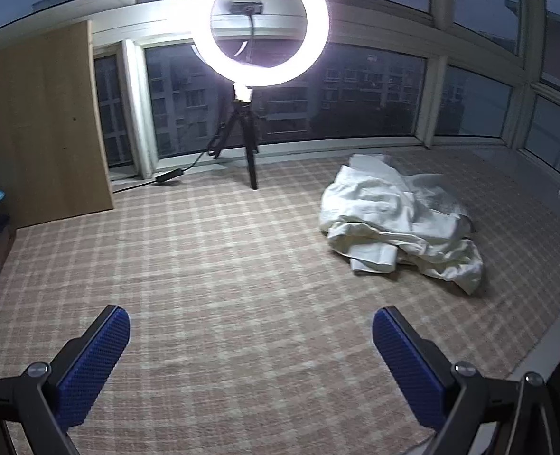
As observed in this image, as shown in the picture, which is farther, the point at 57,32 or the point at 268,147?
the point at 268,147

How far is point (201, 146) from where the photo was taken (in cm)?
69.2

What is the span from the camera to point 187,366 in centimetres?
29.9

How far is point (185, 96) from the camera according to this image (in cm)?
61.0

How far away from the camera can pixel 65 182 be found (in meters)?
0.472

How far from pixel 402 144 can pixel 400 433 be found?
83.3 cm

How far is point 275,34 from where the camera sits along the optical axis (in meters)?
0.534

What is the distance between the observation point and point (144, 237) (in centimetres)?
47.1

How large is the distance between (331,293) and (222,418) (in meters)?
0.222

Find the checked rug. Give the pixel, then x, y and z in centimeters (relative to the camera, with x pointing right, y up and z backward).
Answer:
(229, 285), at (-7.1, -8.2, -40.4)

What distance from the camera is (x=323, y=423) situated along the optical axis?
0.255m

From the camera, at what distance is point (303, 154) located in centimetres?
76.2

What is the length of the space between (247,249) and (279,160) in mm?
336

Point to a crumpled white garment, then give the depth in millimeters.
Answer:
(401,225), 455 millimeters

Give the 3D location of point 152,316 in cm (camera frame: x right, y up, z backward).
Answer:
(-16.8, -12.0, -34.9)

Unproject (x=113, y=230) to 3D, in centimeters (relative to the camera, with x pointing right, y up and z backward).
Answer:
(-30.9, -0.6, -48.1)

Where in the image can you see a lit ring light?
(263, 22)

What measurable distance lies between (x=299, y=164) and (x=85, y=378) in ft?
2.231

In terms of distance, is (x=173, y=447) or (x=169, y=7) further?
(x=169, y=7)

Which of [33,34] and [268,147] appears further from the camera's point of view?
[268,147]
